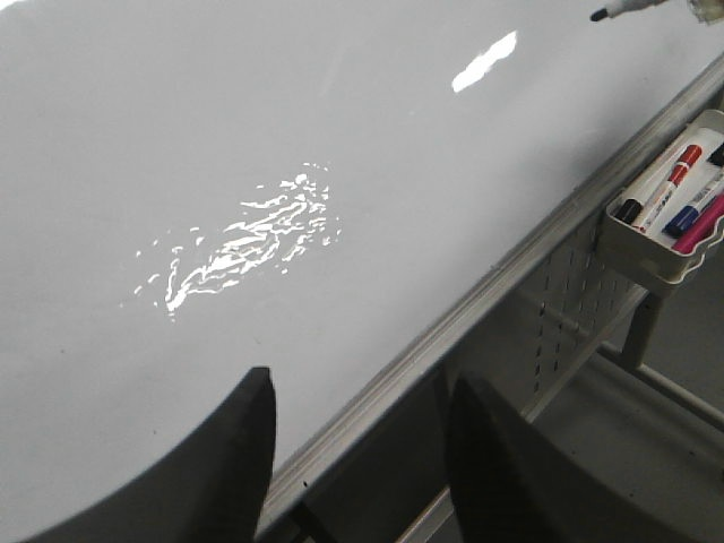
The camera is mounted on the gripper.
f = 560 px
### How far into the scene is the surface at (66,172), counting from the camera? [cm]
About 24.5 cm from the camera.

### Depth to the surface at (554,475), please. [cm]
Roughly 7.6 cm.

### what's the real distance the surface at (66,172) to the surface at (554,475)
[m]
They're about 0.238 m apart.

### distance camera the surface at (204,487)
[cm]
It's 7.1 cm away.

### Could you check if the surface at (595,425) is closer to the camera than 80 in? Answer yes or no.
Yes

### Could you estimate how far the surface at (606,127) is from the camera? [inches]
Maybe 13.9 in.

